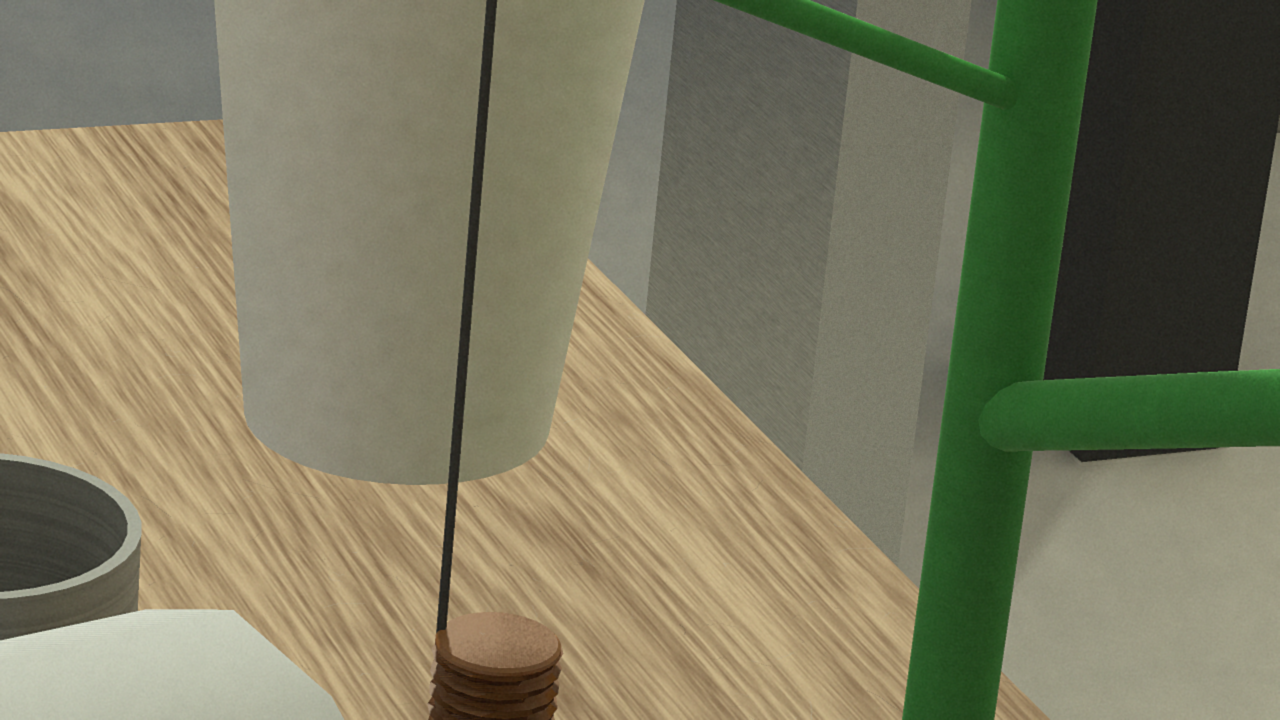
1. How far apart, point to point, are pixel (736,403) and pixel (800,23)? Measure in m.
1.68 m.
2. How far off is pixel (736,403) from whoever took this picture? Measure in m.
2.29 m.
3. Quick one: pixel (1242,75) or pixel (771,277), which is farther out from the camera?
Pixel (1242,75).
